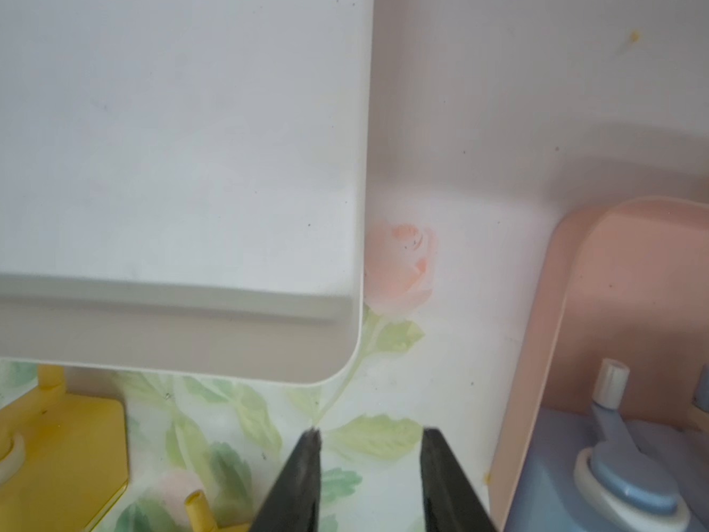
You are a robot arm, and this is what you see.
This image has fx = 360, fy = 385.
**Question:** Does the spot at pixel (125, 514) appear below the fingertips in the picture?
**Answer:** Yes.

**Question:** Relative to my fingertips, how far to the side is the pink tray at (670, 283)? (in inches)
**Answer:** Right: 5.8 inches.

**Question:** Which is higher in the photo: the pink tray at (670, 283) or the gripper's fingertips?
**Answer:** The pink tray at (670, 283).

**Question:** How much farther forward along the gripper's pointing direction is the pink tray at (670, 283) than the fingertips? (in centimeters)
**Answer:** Around 8.8 centimeters.

